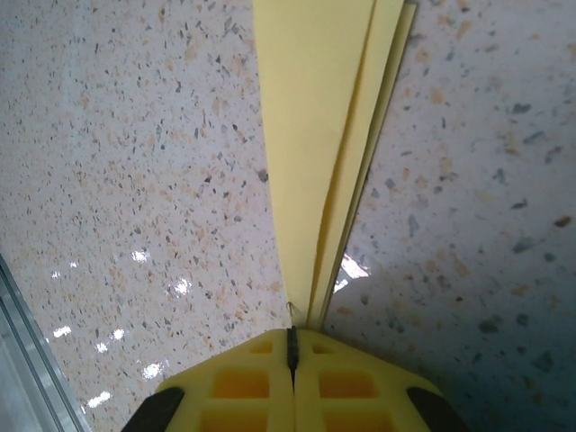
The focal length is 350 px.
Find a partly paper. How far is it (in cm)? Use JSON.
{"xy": [330, 53], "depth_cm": 7.8}
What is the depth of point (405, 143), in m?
0.072
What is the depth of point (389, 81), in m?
0.072
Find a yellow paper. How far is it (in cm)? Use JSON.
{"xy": [361, 135], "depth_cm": 7.6}
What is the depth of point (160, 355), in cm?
14.1
